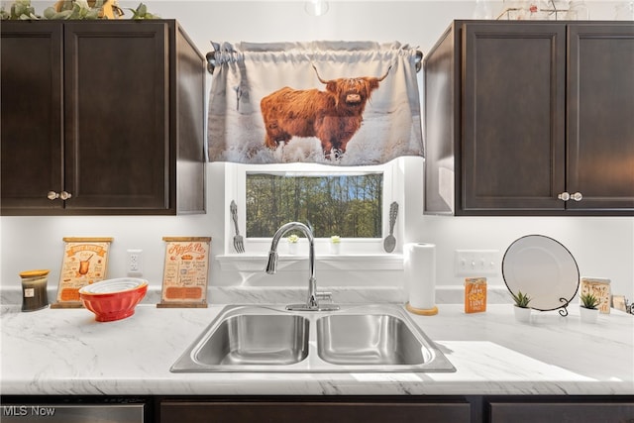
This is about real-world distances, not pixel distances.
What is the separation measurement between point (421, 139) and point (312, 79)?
0.56 m

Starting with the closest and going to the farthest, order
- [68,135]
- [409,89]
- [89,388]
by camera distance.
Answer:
1. [89,388]
2. [68,135]
3. [409,89]

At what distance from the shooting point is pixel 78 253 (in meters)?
1.66

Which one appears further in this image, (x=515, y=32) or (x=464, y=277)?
(x=464, y=277)

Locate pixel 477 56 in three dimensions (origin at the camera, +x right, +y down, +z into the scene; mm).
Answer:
(617, -592, 1339)

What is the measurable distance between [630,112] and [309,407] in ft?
5.17

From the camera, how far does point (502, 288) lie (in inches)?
66.3

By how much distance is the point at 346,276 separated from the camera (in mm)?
1719

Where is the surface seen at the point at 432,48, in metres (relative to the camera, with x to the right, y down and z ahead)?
(0.53, -0.75, 1.60)

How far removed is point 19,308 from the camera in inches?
62.9

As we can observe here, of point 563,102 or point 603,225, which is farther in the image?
point 603,225

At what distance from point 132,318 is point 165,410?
24.1 inches

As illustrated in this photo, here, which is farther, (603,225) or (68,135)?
(603,225)

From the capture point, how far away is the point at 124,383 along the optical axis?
3.17ft

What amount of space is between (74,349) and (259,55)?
1.36 m

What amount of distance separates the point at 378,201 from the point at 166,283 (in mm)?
1119

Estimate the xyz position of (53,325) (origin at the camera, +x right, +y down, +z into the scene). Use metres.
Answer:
(-1.04, 0.45, 1.39)

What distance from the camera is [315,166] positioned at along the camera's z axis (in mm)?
1802

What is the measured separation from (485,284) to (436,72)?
38.0 inches

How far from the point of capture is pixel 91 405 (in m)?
0.97

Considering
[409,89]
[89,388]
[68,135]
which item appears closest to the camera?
[89,388]

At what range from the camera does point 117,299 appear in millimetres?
1395

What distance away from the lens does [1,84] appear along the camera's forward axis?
1.33 m
